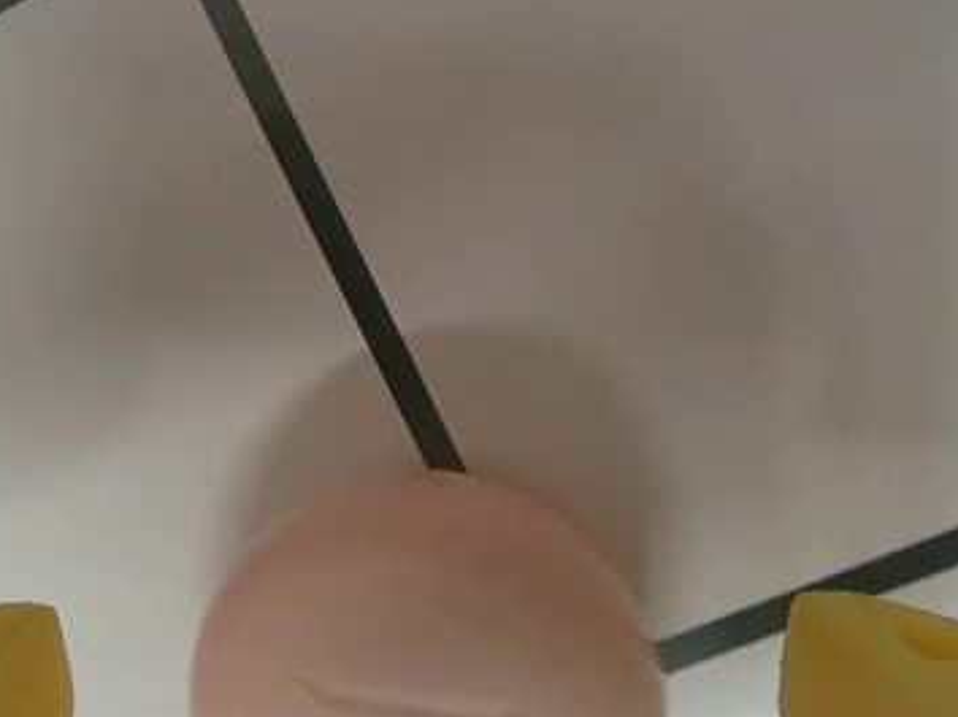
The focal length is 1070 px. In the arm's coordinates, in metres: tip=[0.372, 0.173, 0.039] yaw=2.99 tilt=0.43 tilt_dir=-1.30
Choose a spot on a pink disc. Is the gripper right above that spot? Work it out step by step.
Pink disc: pixel (428, 694)
Spot straight below the gripper: (439, 615)
Error right in the image ~ -0.002 m
Error up in the image ~ -0.008 m
Image right, in the arm's axes = (cos(yaw), sin(yaw)) = (cos(2.99), sin(2.99)) = (-0.989, 0.151)
Image up, in the arm's axes = (-sin(yaw), cos(yaw)) = (-0.151, -0.989)
Move = error right * image right + error up * image up = -0.002 * (-0.989, 0.151) + (-0.008) * (-0.151, -0.989) = (0.003, 0.008) m
New position = tip + move = (0.372, 0.173) + (0.003, 0.008) = (0.375, 0.181) m
Length of the move = sqrt(0.003**2 + 0.008**2) = 0.009 m
Lined up (within 0.02 m)? 0.009 < 0.02, so yes
